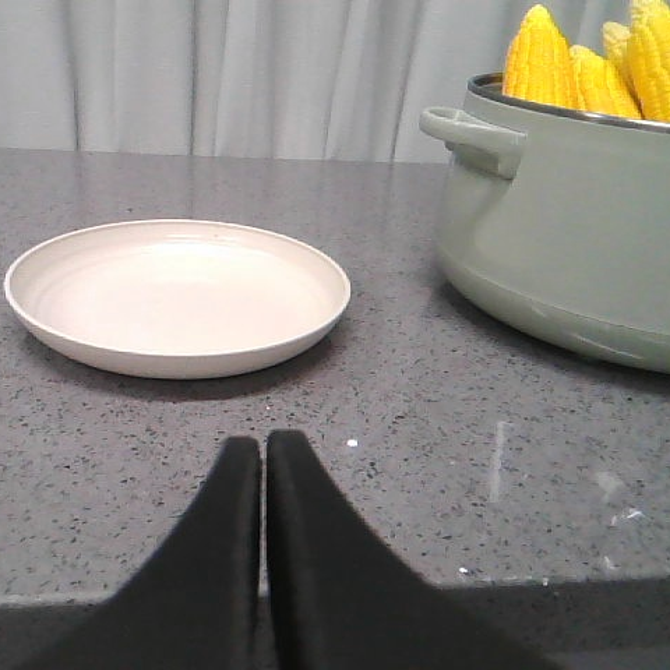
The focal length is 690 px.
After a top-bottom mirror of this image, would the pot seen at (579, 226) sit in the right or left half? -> right
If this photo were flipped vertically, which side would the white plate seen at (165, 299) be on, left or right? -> left
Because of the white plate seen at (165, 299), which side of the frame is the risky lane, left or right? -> left
